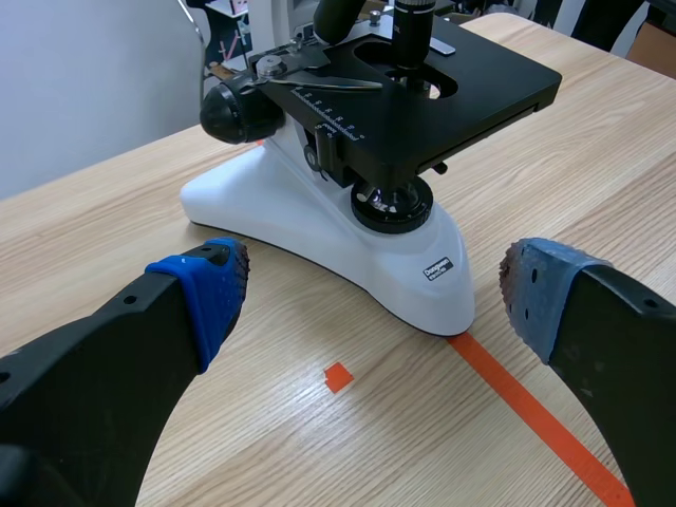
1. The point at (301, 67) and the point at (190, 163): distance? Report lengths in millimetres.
I'd say 290 millimetres.
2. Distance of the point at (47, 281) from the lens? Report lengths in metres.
I'd estimate 0.391 metres.
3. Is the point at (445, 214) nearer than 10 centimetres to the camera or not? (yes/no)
no
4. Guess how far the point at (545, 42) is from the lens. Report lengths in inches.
25.9 inches or so.
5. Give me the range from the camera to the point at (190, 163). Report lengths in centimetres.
About 49.6 centimetres.
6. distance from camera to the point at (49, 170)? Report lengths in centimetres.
About 126.9 centimetres.
